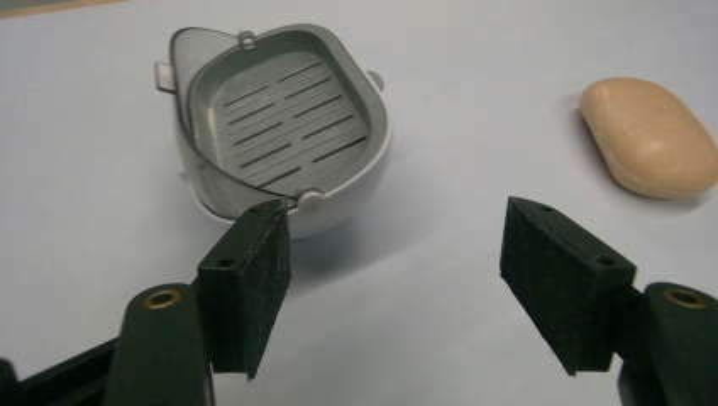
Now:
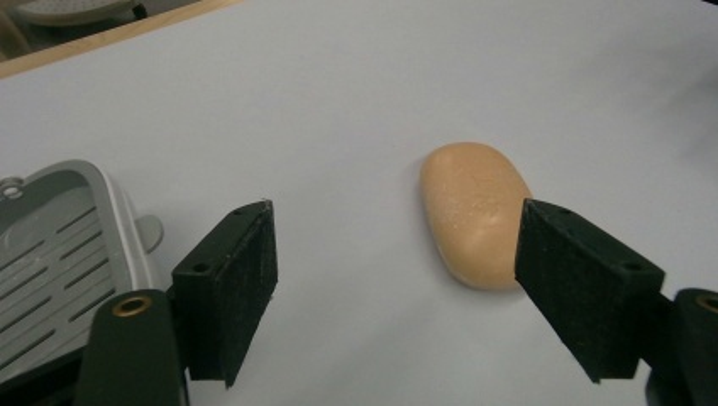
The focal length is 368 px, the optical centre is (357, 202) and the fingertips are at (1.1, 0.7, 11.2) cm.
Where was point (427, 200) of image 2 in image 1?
[595, 116]
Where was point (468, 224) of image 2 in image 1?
[645, 132]
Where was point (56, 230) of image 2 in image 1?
[277, 80]
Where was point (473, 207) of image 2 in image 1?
[648, 120]
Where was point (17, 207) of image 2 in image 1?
[244, 59]
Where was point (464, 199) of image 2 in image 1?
[638, 114]
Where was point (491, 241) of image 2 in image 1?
[669, 150]
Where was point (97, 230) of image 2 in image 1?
[319, 80]
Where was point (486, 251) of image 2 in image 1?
[664, 157]
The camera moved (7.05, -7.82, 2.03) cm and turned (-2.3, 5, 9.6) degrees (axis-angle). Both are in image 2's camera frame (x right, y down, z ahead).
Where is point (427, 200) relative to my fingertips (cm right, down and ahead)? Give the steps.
In image 1: (595, 116)
Lens distortion: small
Without the rotation = (595, 116) rotated by (2.3, -5, -9.6) degrees = (537, 70)
Parallax in y = 70 - 200 = -130 px
Pixels from centre = 70 - 202 = -132 px
Depth = (focal length * move down - pixels from centre * move ahead) / parallax = (368 * (-7.82) - (-132) * 2.03) / (-130) = (-2877.76 - (-267.96)) / (-130) = -2609.8 / (-130) = 20.1 cm
Right of the camera = (x - centre x) * depth / focal length = (427 - 357) * 20.1 / 368 = 3.8 cm
Down from the camera = (y - centre y) * depth / focal length = (200 - 202) * 20.1 / 368 = -0.1 cm
Offset = (right, down, depth) - fingertips = (3.8, -0.1, 20.1) - (1.1, 0.7, 11.2) = (2.7, -0.8, 8.9) cm
Would the fingertips close on that exact spot? no
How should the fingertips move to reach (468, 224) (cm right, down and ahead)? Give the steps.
In image 1: (645, 132)
Lens distortion: small
Without the rotation = (645, 132) rotated by (2.3, -5, -9.6) degrees = (583, 79)
Parallax in y = 79 - 224 = -145 px
Pixels from centre = 79 - 202 = -123 px
Depth = (focal length * move down - pixels from centre * move ahead) / parallax = (368 * (-7.82) - (-123) * 2.03) / (-145) = (-2877.76 - (-249.69)) / (-145) = -2628.07 / (-145) = 18.1 cm
Right of the camera = (x - centre x) * depth / focal length = (468 - 357) * 18.1 / 368 = 5.5 cm
Down from the camera = (y - centre y) * depth / focal length = (224 - 202) * 18.1 / 368 = 1.1 cm
Offset = (right, down, depth) - fingertips = (5.5, 1.1, 18.1) - (1.1, 0.7, 11.2) = (4.4, 0.4, 6.9) cm
Would the fingertips close on that exact spot? no
